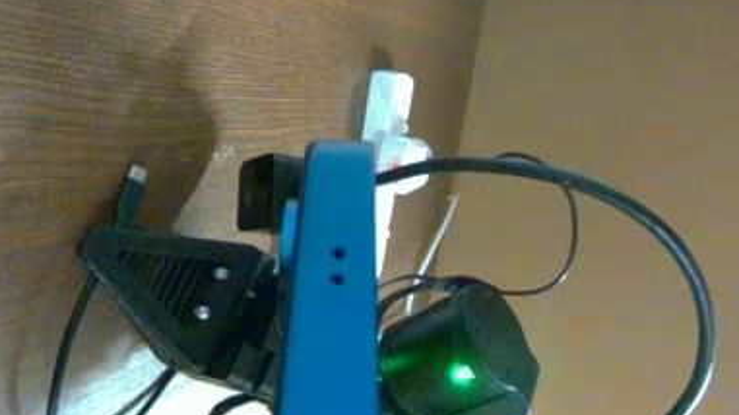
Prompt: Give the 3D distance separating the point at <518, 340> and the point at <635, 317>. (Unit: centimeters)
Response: About 63.4 centimeters.

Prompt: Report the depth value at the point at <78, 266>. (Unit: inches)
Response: About 11.5 inches.

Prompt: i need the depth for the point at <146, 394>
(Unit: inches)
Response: About 14.4 inches.

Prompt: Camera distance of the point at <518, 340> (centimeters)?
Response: About 33.3 centimeters.

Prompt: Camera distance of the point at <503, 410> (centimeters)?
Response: About 31.5 centimeters.

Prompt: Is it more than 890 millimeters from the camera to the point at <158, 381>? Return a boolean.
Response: False

